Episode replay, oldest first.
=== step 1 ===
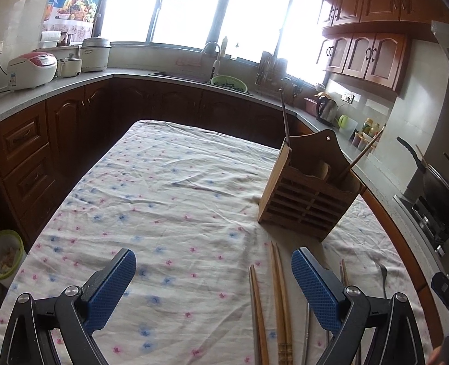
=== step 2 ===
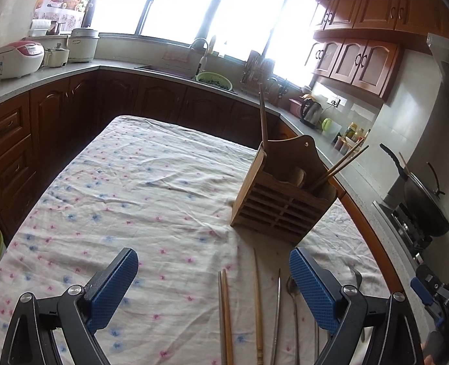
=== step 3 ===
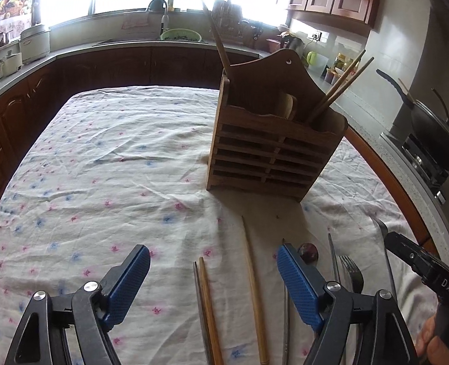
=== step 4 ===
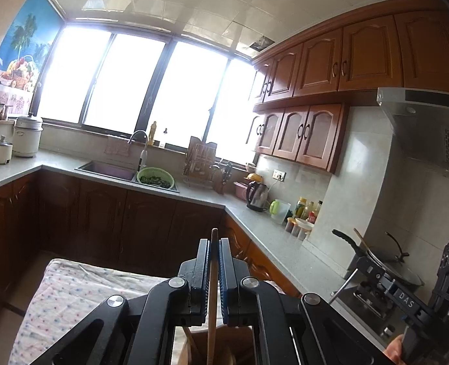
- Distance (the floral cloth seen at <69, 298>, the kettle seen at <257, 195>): 58.1 inches.
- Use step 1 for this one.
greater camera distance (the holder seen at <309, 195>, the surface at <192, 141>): The surface at <192, 141>.
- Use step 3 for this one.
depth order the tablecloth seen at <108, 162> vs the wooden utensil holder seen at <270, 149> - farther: The tablecloth.
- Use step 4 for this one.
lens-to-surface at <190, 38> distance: 68.6 inches.
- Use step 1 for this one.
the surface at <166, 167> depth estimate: 16.0 inches.
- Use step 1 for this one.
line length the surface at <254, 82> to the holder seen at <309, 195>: 68.1 inches.
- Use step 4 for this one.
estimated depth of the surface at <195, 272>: 3.3 inches.
